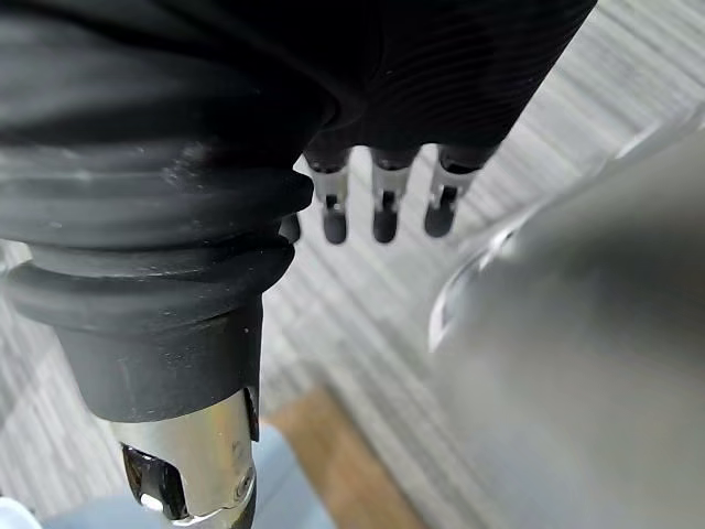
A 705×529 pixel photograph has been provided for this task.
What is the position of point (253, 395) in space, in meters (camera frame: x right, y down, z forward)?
(-0.022, 0.029, 0.083)

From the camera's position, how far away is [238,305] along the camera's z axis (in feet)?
0.216

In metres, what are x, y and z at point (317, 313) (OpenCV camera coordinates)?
(-0.054, 0.076, 0.693)

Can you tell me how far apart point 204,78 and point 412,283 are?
608 millimetres

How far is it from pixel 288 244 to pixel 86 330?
0.131ft

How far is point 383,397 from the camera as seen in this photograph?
62.7cm

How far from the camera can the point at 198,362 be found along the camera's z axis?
0.064 metres

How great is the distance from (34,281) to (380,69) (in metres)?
0.084

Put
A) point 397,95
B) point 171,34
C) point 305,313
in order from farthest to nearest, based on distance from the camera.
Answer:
point 305,313, point 397,95, point 171,34

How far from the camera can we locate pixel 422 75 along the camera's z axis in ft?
0.288

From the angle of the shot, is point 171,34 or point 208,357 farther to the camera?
point 208,357

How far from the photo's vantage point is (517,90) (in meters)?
0.102

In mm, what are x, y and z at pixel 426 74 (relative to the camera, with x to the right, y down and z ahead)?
(22, -54, 88)

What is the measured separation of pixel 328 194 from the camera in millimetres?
160

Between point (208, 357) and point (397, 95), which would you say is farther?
point (397, 95)

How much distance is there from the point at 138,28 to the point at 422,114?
0.083 meters

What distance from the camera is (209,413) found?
6.9 cm

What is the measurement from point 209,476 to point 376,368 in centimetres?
59.0

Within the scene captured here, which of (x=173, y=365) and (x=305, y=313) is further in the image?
(x=305, y=313)

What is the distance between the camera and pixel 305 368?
68.8cm

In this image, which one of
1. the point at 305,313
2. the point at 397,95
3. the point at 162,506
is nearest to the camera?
the point at 162,506

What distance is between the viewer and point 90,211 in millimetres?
48

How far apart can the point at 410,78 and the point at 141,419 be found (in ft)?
0.330
